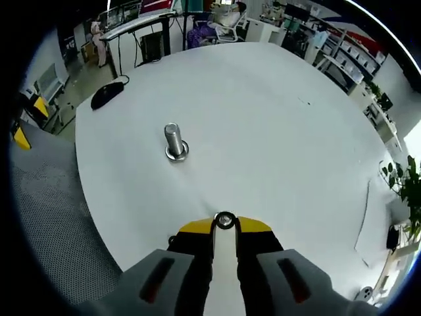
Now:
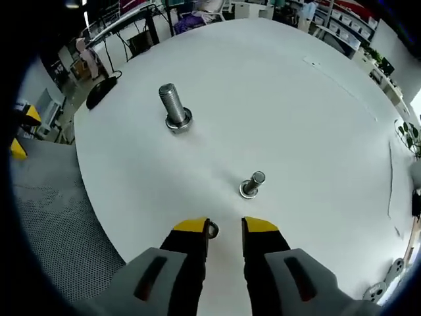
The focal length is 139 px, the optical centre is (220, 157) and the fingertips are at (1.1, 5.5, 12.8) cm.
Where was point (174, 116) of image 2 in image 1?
[174, 149]
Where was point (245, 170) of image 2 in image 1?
[224, 204]
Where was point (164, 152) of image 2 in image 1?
[161, 176]
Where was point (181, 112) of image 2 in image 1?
[180, 148]
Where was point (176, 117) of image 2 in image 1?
[175, 150]
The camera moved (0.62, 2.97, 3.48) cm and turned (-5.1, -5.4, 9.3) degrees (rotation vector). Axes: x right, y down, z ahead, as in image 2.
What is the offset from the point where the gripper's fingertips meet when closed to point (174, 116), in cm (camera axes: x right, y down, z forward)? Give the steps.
Same point in image 1: (174, 149)
Lens distortion: too large to triangulate
Depth ~ 15.2 cm
Right of the camera ~ -5.3 cm
Down from the camera ~ -4.8 cm
Offset = (right, down, depth) - fingertips = (-5.3, -4.8, 15.2) - (1.1, 5.5, 12.8) = (-6.4, -10.3, 2.4) cm
Would the fingertips close on that exact spot? no
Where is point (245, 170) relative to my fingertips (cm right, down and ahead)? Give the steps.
Same point in image 1: (224, 204)
Lens distortion: too large to triangulate
Depth ~ 15.4 cm
Right of the camera = (x - centre x) * depth / focal length = (245 - 220) * 15.4 / 139 = 2.8 cm
Down from the camera = (y - centre y) * depth / focal length = (170 - 157) * 15.4 / 139 = 1.4 cm
Offset = (right, down, depth) - fingertips = (2.8, 1.4, 15.4) - (1.1, 5.5, 12.8) = (1.7, -4.1, 2.6) cm
Would the fingertips close on that exact spot? no
